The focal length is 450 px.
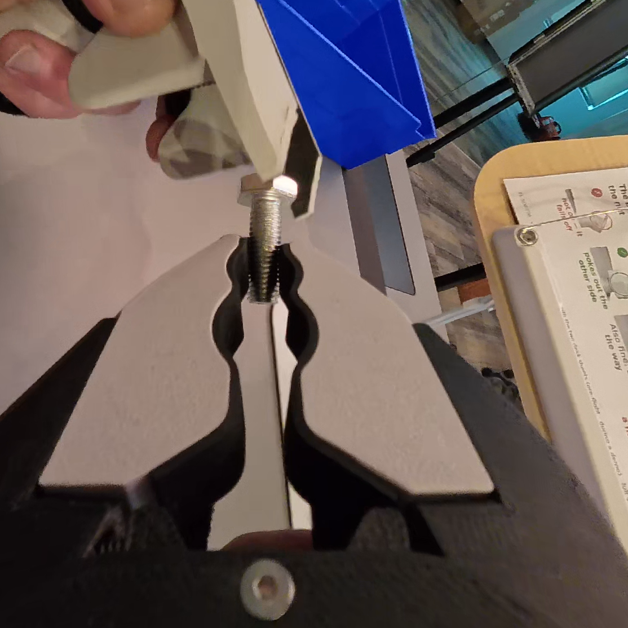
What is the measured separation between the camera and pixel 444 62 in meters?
4.489

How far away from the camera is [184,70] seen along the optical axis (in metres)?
0.111

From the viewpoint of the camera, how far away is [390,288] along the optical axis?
0.523 meters

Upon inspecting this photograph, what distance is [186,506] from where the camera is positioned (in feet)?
0.239

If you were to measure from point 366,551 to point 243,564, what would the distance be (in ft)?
0.048

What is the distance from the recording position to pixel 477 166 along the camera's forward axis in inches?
166.92

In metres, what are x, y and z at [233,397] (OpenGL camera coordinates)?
(-0.014, -0.014, -0.078)

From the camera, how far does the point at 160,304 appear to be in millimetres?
96

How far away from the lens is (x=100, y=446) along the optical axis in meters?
0.069

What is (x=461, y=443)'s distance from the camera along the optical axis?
76mm

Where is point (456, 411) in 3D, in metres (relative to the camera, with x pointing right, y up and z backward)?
(0.023, -0.016, -0.081)

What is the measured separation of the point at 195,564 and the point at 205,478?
1.8cm

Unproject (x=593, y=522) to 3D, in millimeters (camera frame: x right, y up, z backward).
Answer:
(37, -27, -68)

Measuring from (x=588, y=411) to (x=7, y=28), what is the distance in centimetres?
30.1

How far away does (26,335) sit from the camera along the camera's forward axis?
20.8 cm
